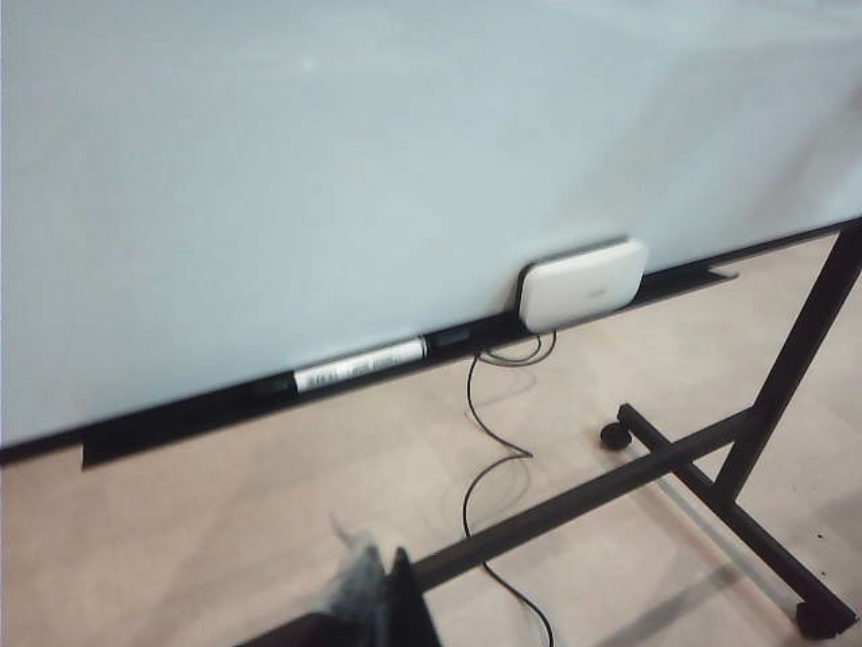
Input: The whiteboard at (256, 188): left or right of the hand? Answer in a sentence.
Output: Aligning the TCP with the whiteboard at (256, 188) requires a shift to the left.
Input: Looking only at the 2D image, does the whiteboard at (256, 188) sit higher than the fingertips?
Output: Yes.
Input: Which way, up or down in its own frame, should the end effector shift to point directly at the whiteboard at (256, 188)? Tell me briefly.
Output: The gripper should go down.
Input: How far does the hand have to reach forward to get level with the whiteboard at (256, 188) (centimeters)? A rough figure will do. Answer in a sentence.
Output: The axial distance from the jaws to the whiteboard at (256, 188) is 30 centimeters.
